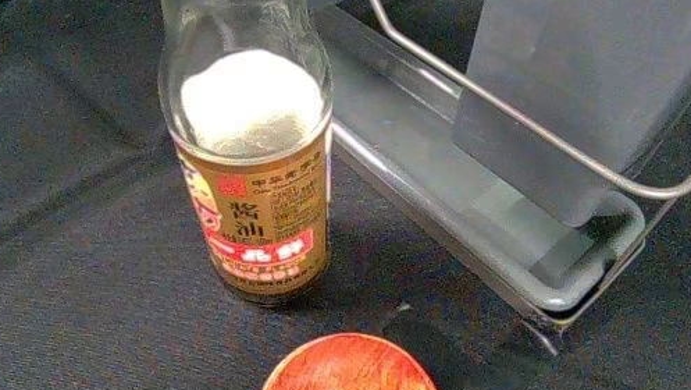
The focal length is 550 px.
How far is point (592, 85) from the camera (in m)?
0.16
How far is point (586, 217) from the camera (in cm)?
18.9
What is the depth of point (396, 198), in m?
0.25
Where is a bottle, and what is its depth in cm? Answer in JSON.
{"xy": [244, 71], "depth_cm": 13.2}
